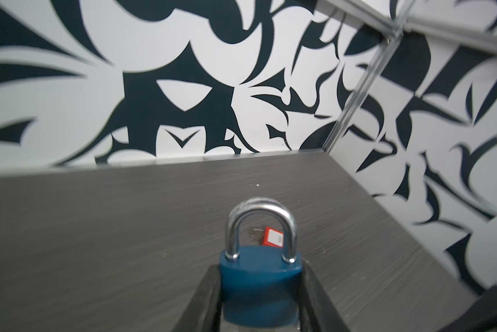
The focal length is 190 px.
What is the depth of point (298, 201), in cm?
52.1
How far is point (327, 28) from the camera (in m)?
0.513
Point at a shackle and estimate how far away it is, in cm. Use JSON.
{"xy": [255, 206], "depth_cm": 7.9}
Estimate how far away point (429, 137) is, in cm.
56.8
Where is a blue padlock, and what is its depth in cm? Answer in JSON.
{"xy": [259, 270], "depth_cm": 8.2}
